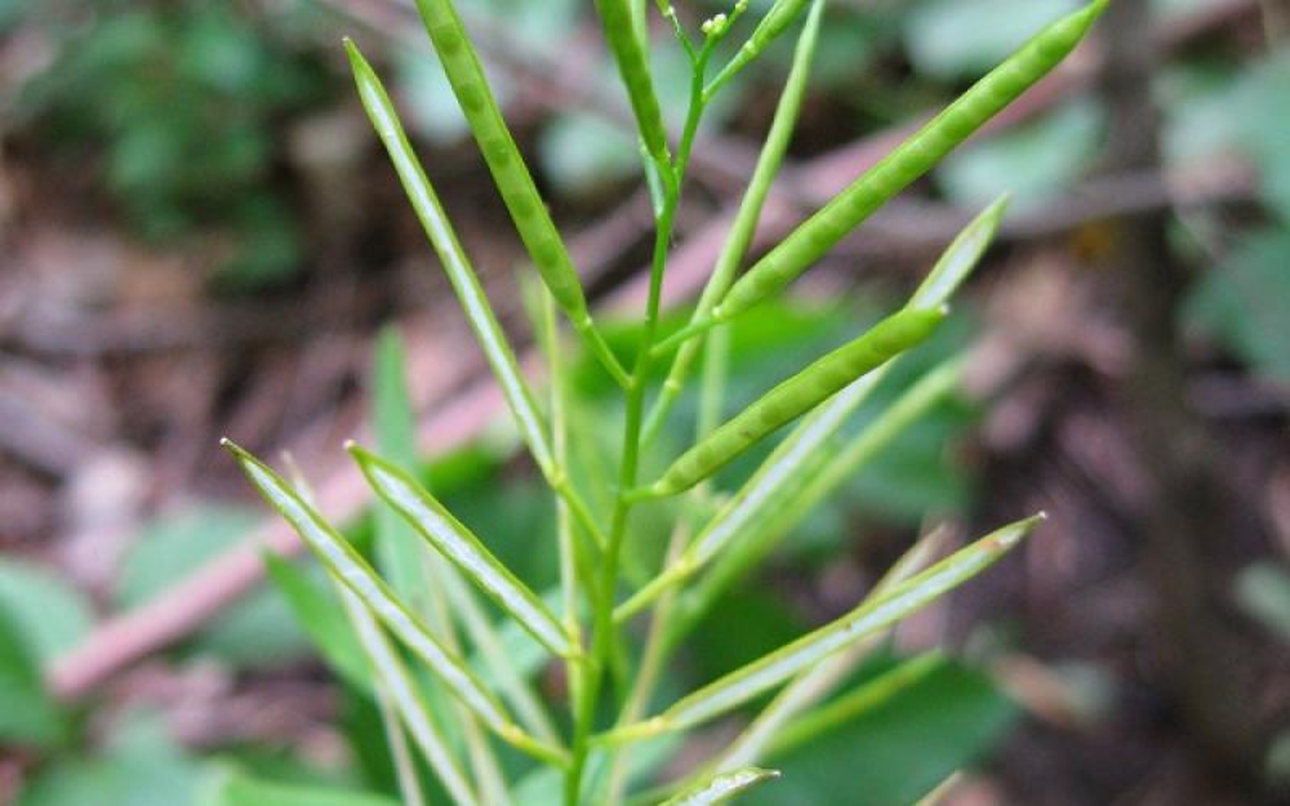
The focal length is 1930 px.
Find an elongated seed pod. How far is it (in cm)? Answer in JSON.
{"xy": [828, 639], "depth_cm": 10.1}
